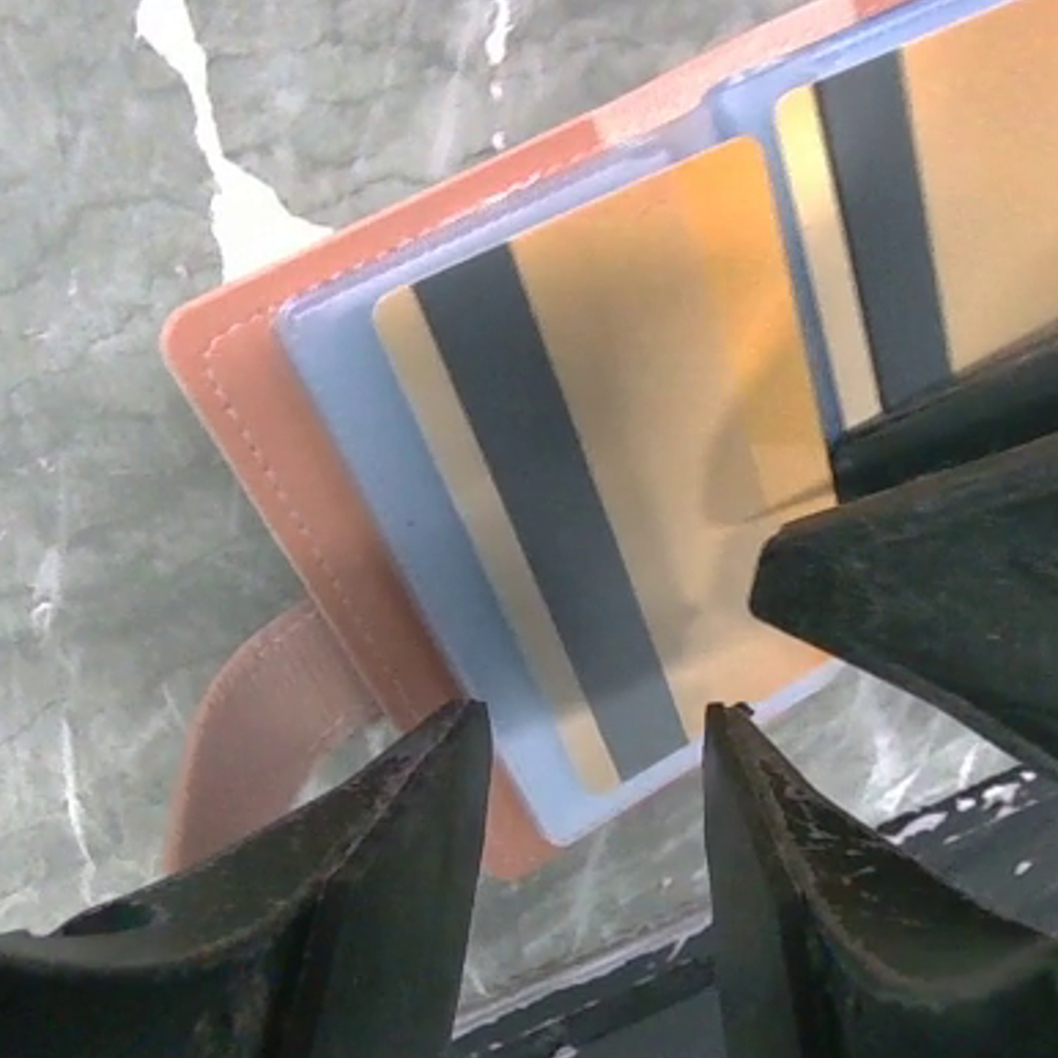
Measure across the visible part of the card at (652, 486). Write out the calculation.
Physical span: about 6.3 cm
Edge pixels: (415, 593), (815, 413)
Span in the image = sqrt((815 - 415)^2 + (593 - 413)^2) = 439 px
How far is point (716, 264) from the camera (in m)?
0.14
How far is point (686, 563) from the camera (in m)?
0.16
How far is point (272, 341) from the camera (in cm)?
12.8
